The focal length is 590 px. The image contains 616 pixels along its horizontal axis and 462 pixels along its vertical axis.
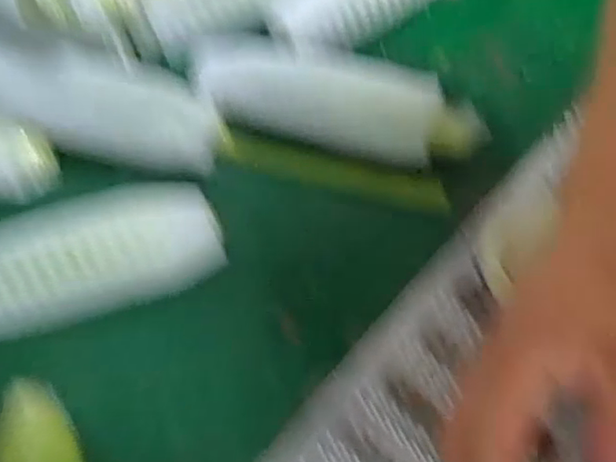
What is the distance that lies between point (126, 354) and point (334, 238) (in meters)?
0.19

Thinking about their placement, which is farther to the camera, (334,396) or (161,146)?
(161,146)

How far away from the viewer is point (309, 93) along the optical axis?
1.656 feet

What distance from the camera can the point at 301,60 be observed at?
1.657ft

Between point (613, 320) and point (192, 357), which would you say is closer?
point (613, 320)

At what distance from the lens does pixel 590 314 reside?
0.725 feet

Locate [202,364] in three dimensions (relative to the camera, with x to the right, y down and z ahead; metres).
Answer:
(-0.081, 0.103, 0.458)

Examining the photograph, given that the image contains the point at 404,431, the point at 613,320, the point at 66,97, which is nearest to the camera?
the point at 613,320

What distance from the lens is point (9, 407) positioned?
1.427 ft

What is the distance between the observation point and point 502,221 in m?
0.49

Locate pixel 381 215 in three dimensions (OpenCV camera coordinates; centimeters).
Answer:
(6.4, -1.3, 50.7)

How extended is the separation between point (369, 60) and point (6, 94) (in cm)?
29.2

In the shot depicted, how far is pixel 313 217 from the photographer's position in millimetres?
509

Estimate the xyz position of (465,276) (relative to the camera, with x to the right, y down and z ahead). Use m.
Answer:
(0.131, 0.038, 0.478)

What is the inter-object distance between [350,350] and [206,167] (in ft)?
0.66

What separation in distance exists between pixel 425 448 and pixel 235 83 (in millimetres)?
335

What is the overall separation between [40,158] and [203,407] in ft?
0.80

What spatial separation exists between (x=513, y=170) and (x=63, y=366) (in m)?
0.40

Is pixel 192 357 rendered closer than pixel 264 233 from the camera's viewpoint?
Yes

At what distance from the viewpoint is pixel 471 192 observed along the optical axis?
50.1 cm

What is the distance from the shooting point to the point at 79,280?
44.8cm

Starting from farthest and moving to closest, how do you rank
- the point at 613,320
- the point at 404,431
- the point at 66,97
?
the point at 66,97 → the point at 404,431 → the point at 613,320

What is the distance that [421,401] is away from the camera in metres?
0.44
